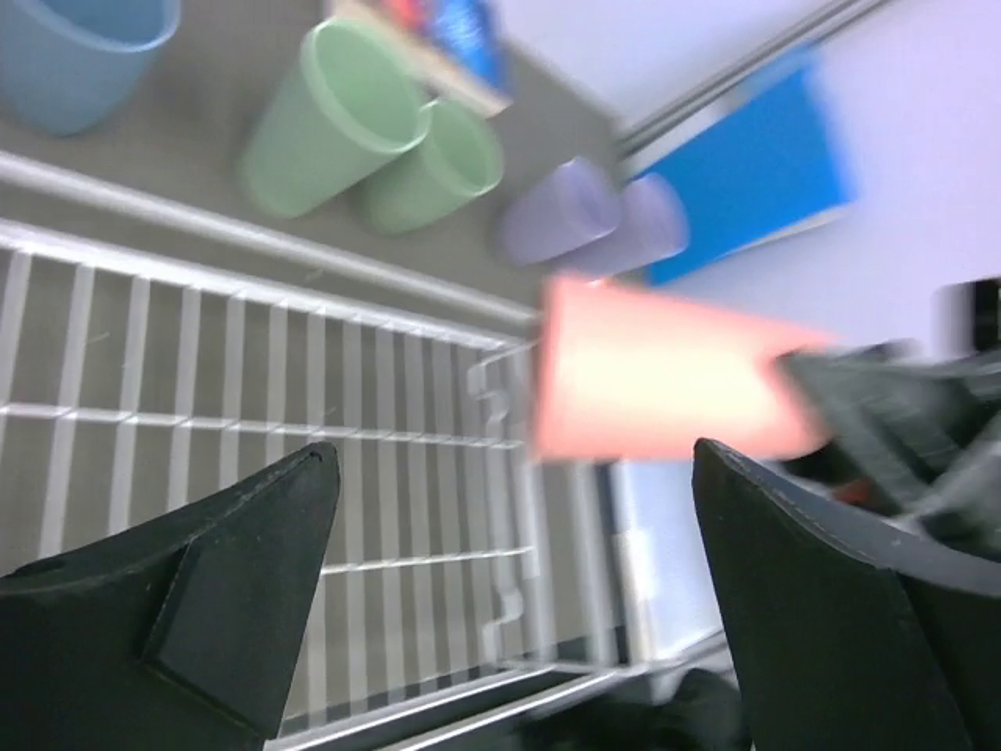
What depth would a depth sensor at the camera report for the pink cup at pixel <648, 374> in mm? 243 millimetres
What's the span of the green cup at pixel <346, 140> along its longest direction in mm? 136 millimetres
